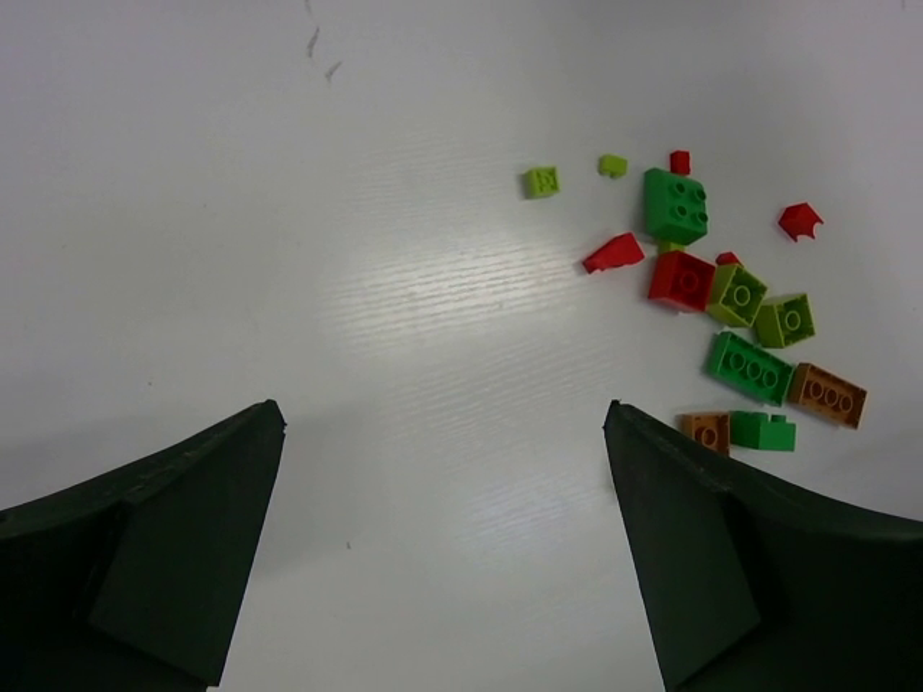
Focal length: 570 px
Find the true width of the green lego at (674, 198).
3.7 cm
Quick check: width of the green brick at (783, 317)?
3.9 cm
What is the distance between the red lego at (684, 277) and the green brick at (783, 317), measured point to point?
8.4 cm
